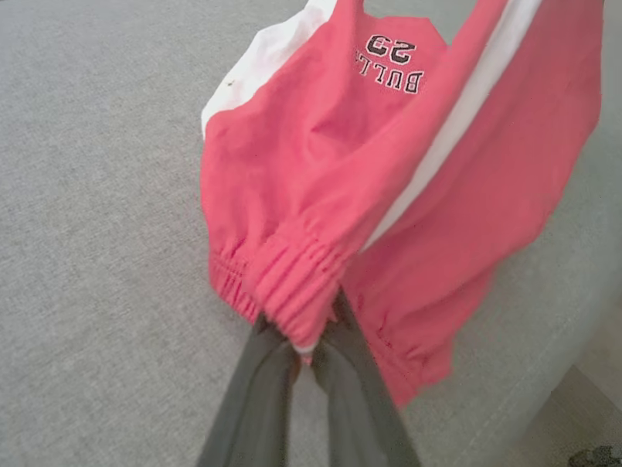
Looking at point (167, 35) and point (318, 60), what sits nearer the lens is point (318, 60).
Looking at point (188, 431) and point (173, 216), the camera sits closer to point (188, 431).
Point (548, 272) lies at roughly 24 centimeters from the camera.
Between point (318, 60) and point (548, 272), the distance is 20 centimeters.
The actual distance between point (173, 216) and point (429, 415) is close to 16 centimeters.
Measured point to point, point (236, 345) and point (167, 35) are 23 centimeters apart.
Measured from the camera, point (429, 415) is 19 centimeters away.
